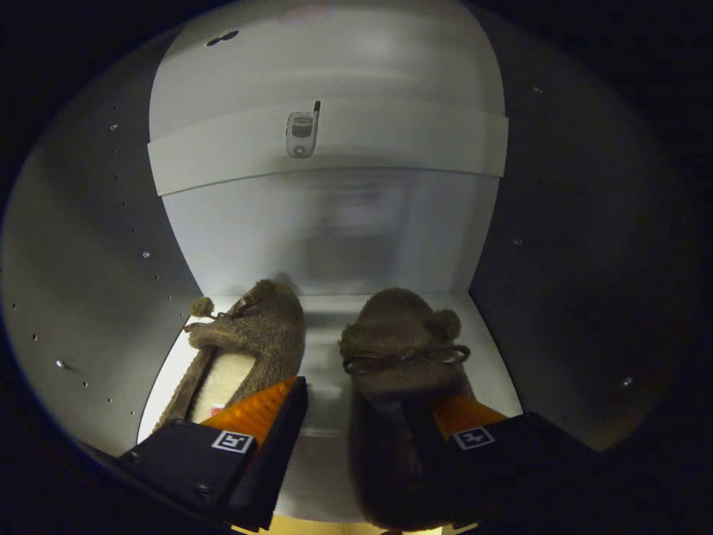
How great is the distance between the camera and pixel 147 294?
176 millimetres

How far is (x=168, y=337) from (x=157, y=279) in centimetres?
7.4

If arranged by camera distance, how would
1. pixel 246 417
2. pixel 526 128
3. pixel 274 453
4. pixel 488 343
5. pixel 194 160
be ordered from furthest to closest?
1. pixel 488 343
2. pixel 194 160
3. pixel 526 128
4. pixel 246 417
5. pixel 274 453

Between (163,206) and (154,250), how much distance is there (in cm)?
5.7

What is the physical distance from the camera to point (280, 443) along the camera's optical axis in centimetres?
6.9

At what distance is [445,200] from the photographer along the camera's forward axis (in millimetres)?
206

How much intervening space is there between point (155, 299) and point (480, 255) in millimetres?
356

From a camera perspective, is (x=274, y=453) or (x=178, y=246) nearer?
(x=274, y=453)

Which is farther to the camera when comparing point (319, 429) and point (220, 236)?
point (220, 236)

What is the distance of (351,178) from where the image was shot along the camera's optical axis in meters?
0.194

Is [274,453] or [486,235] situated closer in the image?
[274,453]

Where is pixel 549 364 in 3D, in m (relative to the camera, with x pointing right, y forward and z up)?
(0.144, 0.124, -0.080)

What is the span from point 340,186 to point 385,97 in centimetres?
9.9

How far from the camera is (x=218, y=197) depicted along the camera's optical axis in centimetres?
19.7

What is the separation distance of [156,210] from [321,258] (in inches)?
7.74

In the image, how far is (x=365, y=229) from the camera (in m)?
0.226

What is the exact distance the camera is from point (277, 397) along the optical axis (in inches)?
4.15

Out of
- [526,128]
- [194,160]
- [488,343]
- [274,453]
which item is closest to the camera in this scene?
[274,453]

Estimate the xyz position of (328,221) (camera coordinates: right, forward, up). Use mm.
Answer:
(-26, 220, 48)

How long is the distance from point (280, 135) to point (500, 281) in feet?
0.815

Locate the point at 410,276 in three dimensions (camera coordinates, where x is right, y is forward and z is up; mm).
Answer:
(60, 265, -11)

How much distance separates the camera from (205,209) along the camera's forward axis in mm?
203

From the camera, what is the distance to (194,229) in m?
0.217
